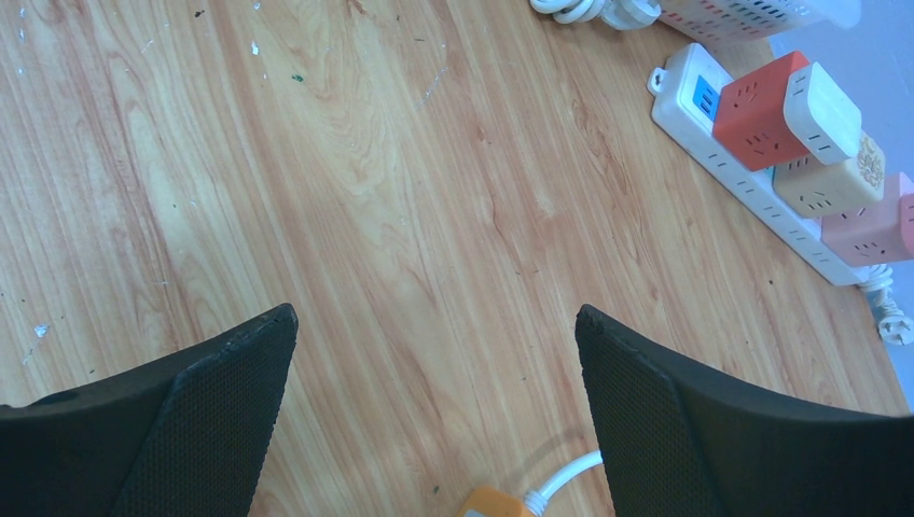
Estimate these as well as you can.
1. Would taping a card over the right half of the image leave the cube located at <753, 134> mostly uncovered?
No
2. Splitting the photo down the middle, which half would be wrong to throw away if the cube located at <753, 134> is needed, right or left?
Right
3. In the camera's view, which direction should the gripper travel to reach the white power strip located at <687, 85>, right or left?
Right
